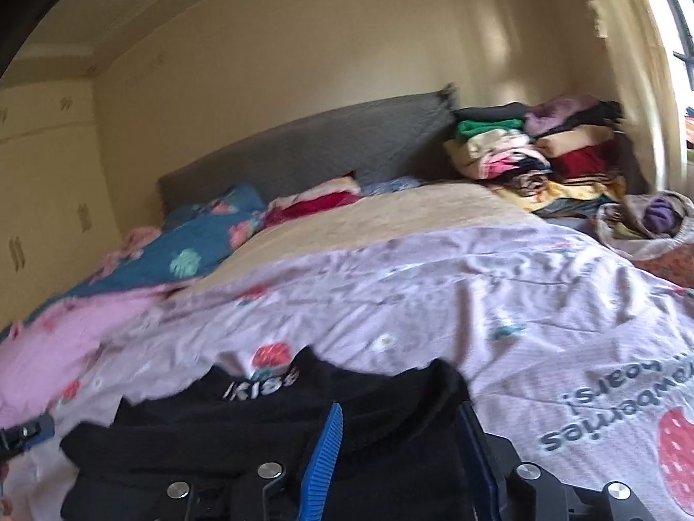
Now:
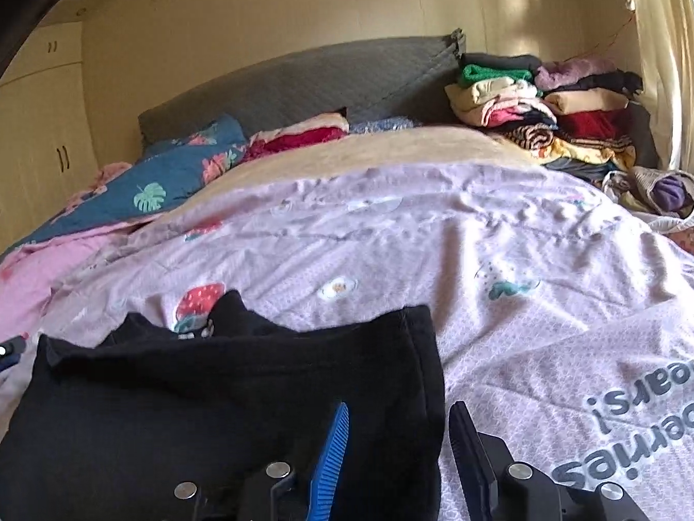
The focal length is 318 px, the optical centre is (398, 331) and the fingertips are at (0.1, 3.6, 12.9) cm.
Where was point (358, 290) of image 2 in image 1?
[399, 343]
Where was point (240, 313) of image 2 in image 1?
[316, 363]
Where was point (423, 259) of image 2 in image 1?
[444, 316]
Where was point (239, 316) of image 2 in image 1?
[317, 365]
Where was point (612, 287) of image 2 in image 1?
[585, 319]
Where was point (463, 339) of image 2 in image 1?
[477, 368]
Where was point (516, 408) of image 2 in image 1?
[513, 405]
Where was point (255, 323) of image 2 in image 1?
[330, 370]
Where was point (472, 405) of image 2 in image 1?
[485, 406]
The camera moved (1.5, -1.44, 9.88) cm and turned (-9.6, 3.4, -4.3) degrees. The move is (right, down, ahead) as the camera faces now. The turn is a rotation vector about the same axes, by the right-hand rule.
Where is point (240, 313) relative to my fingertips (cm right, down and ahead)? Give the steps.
Same point in image 1: (316, 363)
Lens distortion: too large to triangulate
Depth by eye ~ 21.0 cm
Right of the camera ~ -11.5 cm
Down from the camera ~ -1.3 cm
From the fingertips = (right, down, depth) - fingertips = (-11.5, -1.3, 21.0) - (0.1, 3.6, 12.9) = (-11.6, -4.9, 8.1) cm
Is that point where the fingertips would close? no
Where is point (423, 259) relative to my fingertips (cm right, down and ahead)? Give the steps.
Same point in image 1: (444, 316)
Lens distortion: small
With the camera's turn undone = (444, 316) rotated by (9.6, -3.4, 4.3) degrees = (429, 265)
Disparity in x = 429 - 423 = 6 px, too small to triangulate
Depth by eye ~ 27.7 cm
Right of the camera ~ 2.3 cm
Down from the camera ~ -6.4 cm
From the fingertips = (right, down, depth) - fingertips = (2.3, -6.4, 27.7) - (0.1, 3.6, 12.9) = (2.2, -10.0, 14.8) cm
Is that point where the fingertips would close? no
